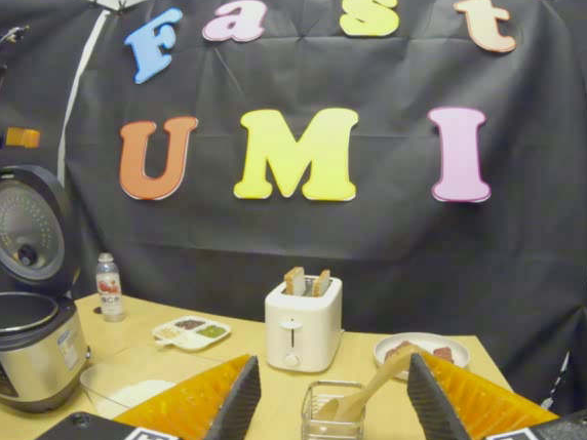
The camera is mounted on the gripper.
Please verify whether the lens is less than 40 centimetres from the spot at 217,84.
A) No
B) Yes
A
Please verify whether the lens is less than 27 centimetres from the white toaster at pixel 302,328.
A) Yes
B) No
B
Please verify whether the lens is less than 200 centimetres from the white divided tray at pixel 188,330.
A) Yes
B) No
A
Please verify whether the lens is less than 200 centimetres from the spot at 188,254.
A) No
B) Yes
B
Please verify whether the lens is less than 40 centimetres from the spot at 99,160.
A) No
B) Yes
A
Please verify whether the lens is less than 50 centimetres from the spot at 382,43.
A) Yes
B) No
B
